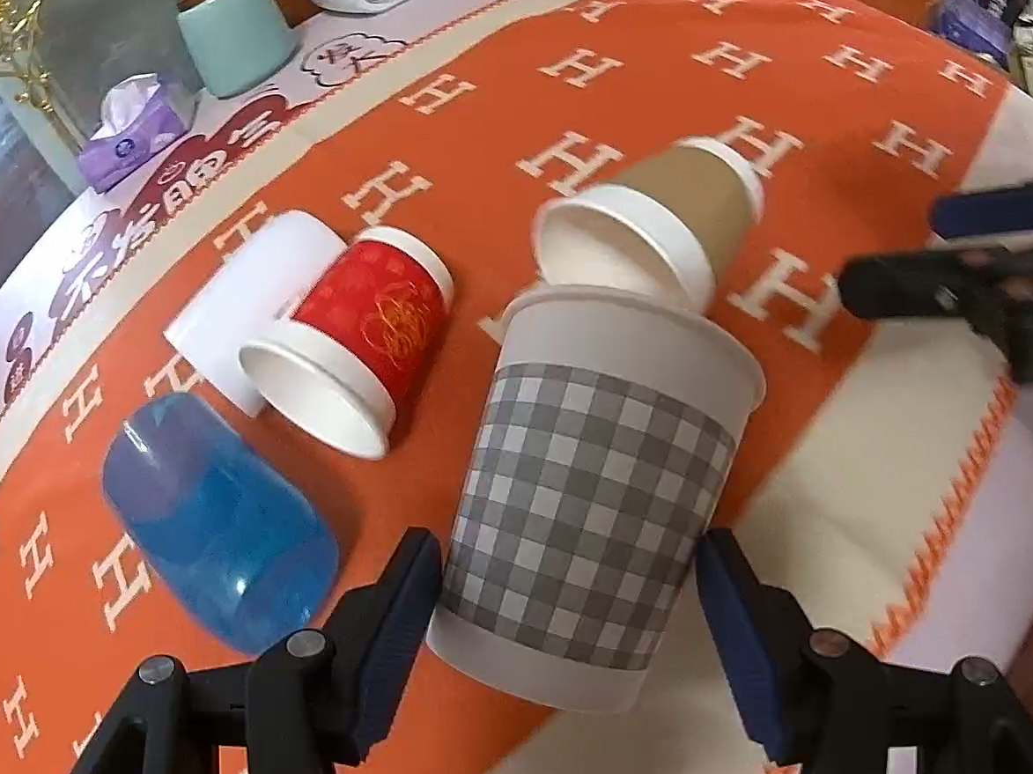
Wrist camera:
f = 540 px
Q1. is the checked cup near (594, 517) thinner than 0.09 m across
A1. yes

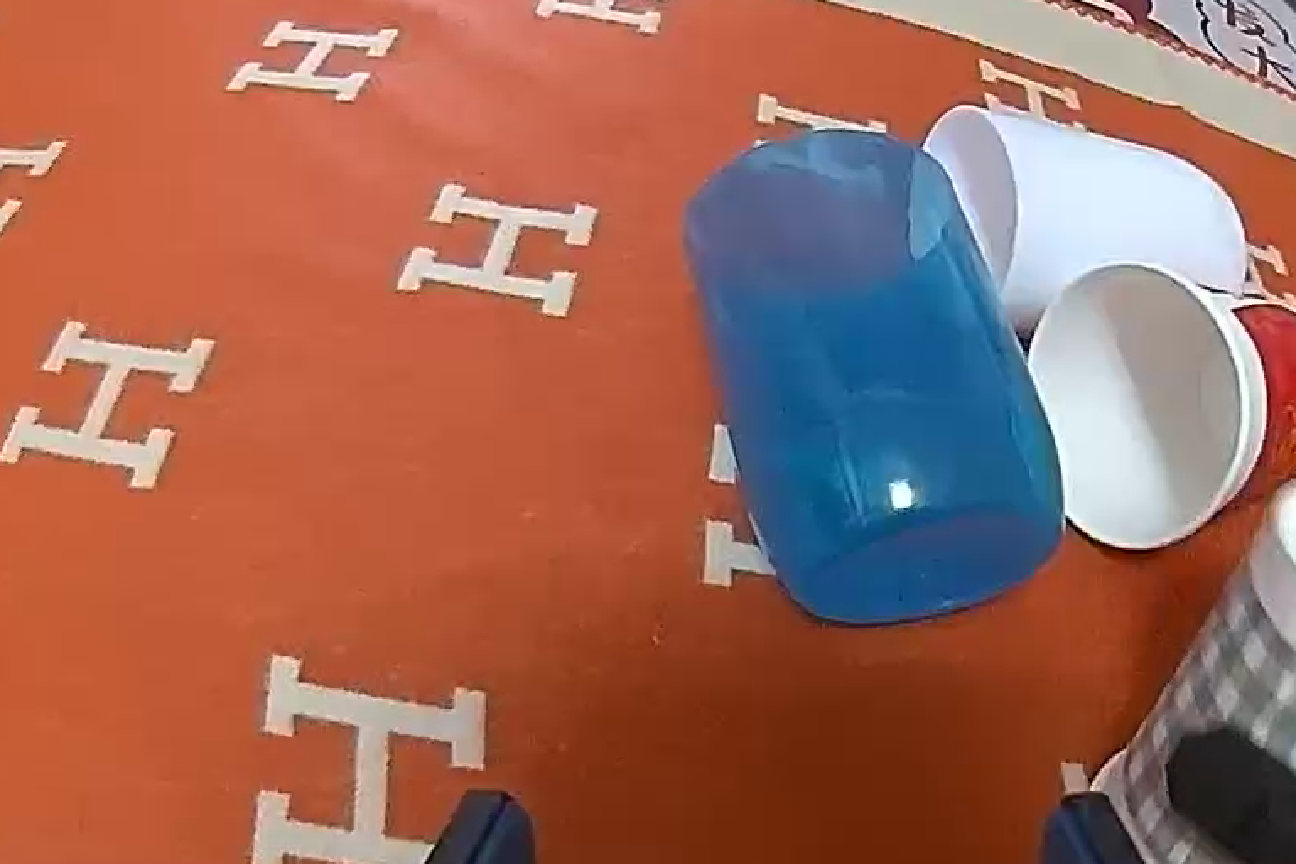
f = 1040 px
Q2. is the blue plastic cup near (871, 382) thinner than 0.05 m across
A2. no

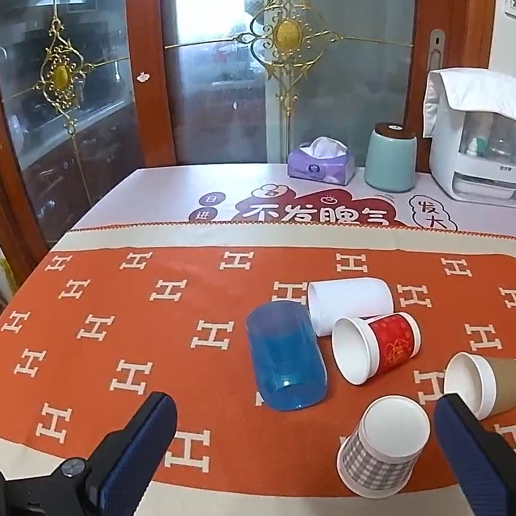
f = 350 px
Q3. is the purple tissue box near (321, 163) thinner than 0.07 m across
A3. no

